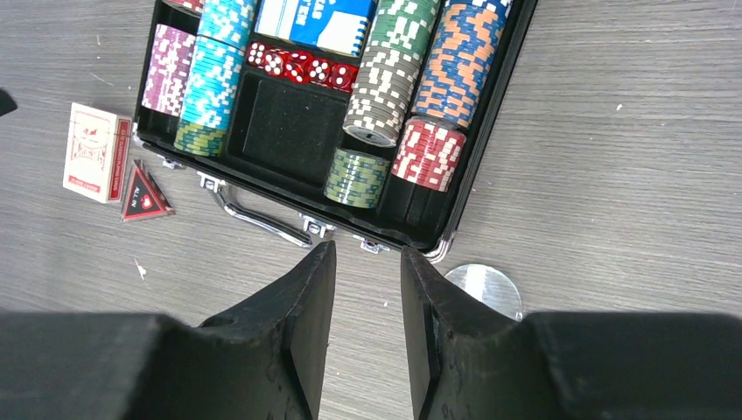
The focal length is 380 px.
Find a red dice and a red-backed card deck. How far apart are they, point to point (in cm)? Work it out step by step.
Red dice: pixel (344, 72), depth ≈ 27.1 cm
Red-backed card deck: pixel (99, 135), depth ≈ 37.8 cm
Difference across the image ≈ 25.7 cm
Depth difference = 37.8 − 27.1 = 10.7 cm
Straight-line distance = √(difference across the image² + depth difference²) = √(25.7² + 10.7²) = 27.8 cm
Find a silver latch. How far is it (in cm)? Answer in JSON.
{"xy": [372, 247], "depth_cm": 26.6}
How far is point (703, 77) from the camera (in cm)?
22.3
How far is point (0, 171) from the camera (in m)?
0.468
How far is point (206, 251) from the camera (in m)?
0.363
